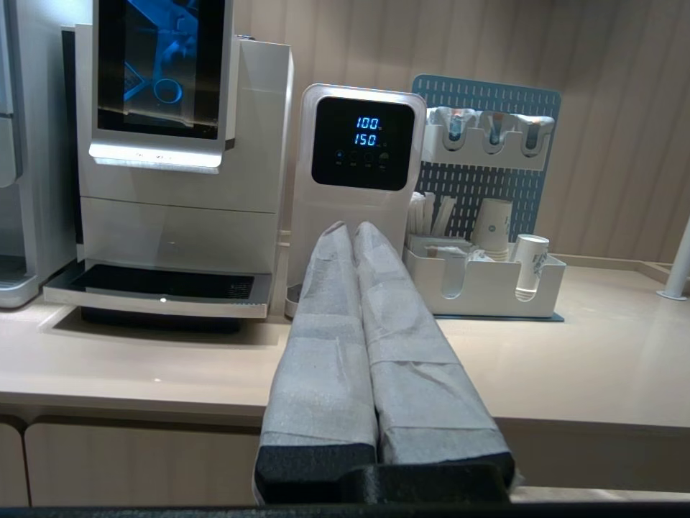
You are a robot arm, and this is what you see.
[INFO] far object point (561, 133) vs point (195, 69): point (561, 133)
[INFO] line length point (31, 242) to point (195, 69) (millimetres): 370
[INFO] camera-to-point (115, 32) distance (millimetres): 532
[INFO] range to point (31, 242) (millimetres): 667
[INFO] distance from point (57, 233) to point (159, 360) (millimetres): 324
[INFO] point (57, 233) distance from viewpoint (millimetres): 723
